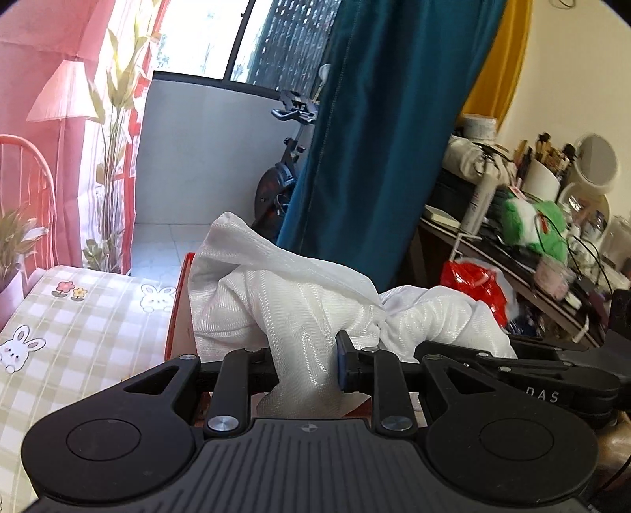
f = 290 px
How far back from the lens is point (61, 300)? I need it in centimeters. 39.7 cm
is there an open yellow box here no
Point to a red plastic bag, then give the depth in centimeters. (477, 289), 50.6 cm
